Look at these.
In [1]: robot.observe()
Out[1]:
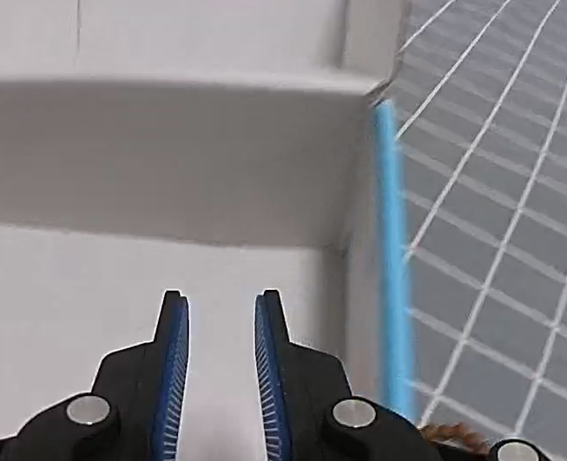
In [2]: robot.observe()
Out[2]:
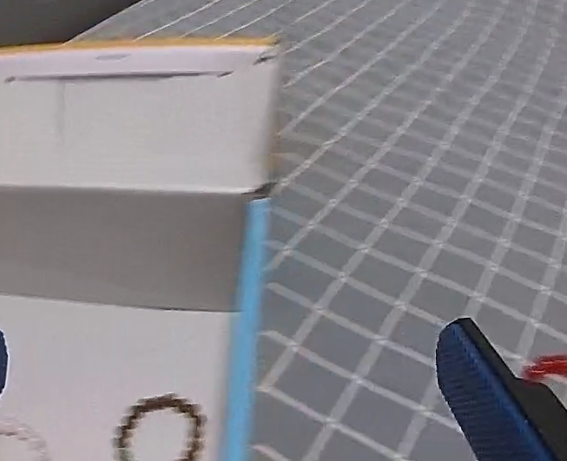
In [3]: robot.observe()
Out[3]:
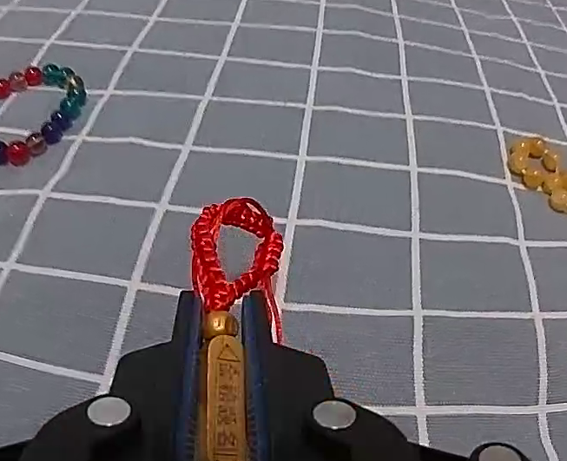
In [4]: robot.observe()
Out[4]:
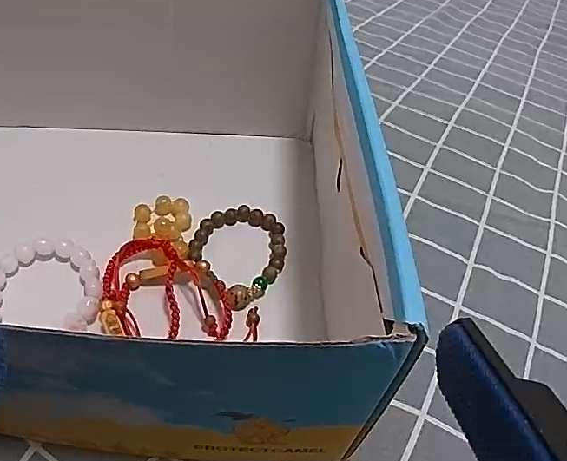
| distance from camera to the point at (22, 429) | 8.0 in |
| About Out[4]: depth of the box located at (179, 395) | 6.4 in |
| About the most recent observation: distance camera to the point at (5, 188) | 12.3 in |
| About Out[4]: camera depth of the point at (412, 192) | 13.9 in |
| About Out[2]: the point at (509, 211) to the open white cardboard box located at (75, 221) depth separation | 6.4 in |
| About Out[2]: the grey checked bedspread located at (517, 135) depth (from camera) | 22.5 in |
